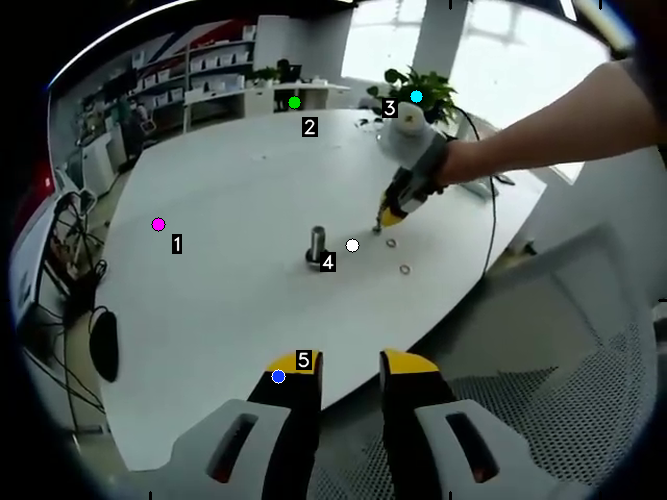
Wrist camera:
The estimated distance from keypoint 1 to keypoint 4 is 16.3 inches.
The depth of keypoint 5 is 3.2 inches.
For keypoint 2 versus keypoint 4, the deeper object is keypoint 2.
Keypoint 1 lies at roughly 13.4 inches from the camera.
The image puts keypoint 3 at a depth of 29.3 inches.
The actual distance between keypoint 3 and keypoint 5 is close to 41.3 inches.
